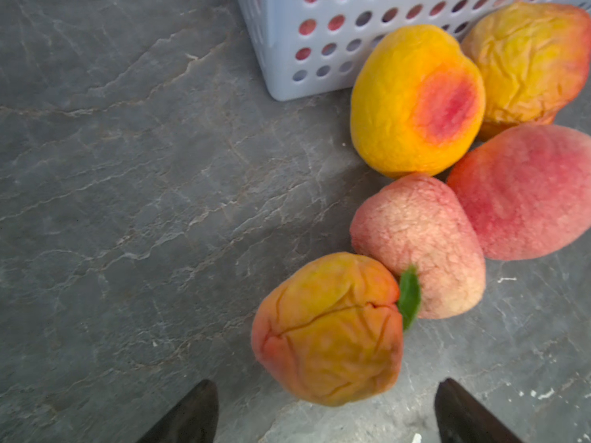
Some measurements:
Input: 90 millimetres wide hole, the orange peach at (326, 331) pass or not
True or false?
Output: True
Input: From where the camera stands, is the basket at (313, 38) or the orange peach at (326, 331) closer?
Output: The orange peach sits closer.
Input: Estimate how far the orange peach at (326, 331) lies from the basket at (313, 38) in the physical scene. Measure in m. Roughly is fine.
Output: Around 0.13 metres.
